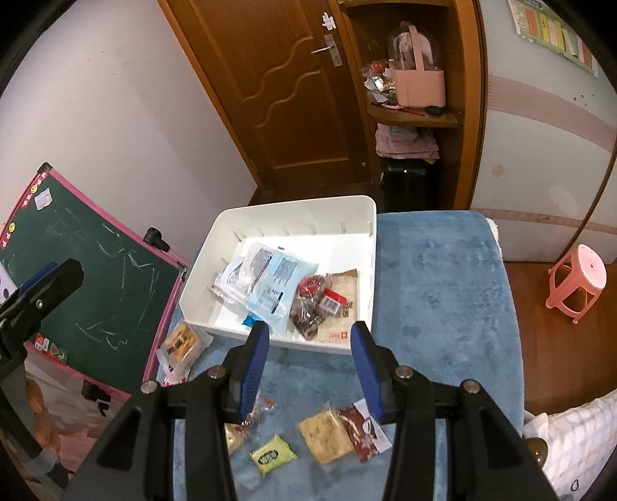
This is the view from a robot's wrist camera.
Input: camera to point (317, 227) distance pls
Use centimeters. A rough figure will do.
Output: Roughly 45 cm from the viewpoint.
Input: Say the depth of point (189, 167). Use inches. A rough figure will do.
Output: That's 43 in.
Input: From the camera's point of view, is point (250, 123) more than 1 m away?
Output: Yes.
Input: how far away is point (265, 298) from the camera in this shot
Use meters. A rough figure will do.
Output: Close to 0.36 m.
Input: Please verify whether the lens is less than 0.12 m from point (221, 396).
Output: Yes.
